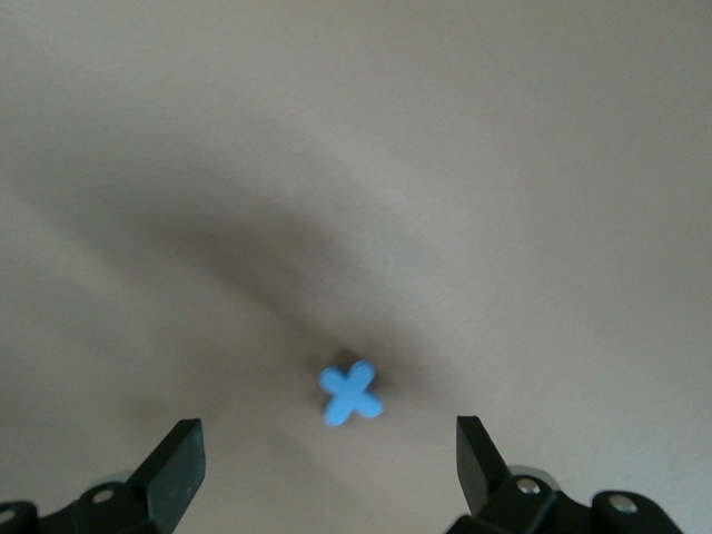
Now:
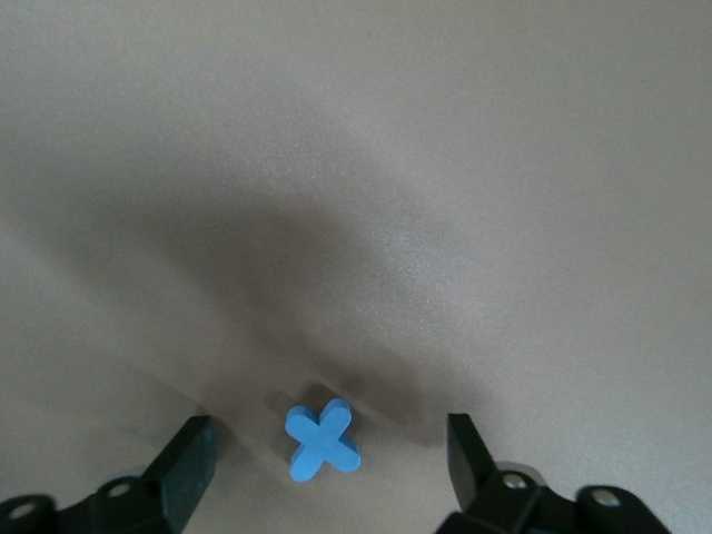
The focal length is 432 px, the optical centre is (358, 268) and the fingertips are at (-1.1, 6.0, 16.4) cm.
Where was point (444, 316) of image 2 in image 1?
[434, 309]
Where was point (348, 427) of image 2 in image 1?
[371, 382]
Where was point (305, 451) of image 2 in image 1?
[336, 401]
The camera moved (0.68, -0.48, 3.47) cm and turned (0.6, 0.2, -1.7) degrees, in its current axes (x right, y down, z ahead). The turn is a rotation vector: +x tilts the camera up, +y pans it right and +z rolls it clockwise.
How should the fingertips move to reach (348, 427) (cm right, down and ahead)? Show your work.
Same point in image 1: (371, 382)
Lens distortion: small
Corrected for the turn = (371, 382) rotated by (-0.6, -0.2, 1.7) degrees = (366, 387)
Disparity in y = 387 - 427 = -40 px
Pixels from centre = 387 - 268 = 119 px
Depth = (focal length * move down - pixels from centre * move ahead) / disparity = (432 * (-0.48) - 119 * 3.47) / (-40) = (-207.36 - 412.93) / (-40) = -620.29 / (-40) = 15.5 cm
Right of the camera = (x - centre x) * depth / focal length = (348 - 358) * 15.5 / 432 = -0.4 cm
Down from the camera = (y - centre y) * depth / focal length = (427 - 268) * 15.5 / 432 = 5.7 cm
From the fingertips = (right, down, depth) - fingertips = (-0.4, 5.7, 15.5) - (-1.1, 6.0, 16.4) = (0.7, -0.3, -0.9) cm
If I closed now, would that point be between the fingertips? yes
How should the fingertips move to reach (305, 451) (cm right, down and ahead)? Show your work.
Same point in image 1: (336, 401)
Lens distortion: small
Corrected for the turn = (336, 401) rotated by (-0.6, -0.2, 1.7) degrees = (330, 405)
Disparity in y = 405 - 451 = -46 px
Pixels from centre = 405 - 268 = 137 px
Depth = (focal length * move down - pixels from centre * move ahead) / disparity = (432 * (-0.48) - 137 * 3.47) / (-46) = (-207.36 - 475.39) / (-46) = -682.75 / (-46) = 14.8 cm
Right of the camera = (x - centre x) * depth / focal length = (305 - 358) * 14.8 / 432 = -1.8 cm
Down from the camera = (y - centre y) * depth / focal length = (451 - 268) * 14.8 / 432 = 6.3 cm
From the fingertips = (right, down, depth) - fingertips = (-1.8, 6.3, 14.8) - (-1.1, 6.0, 16.4) = (-0.7, 0.3, -1.6) cm
If I closed now, would that point be between the fingertips? yes
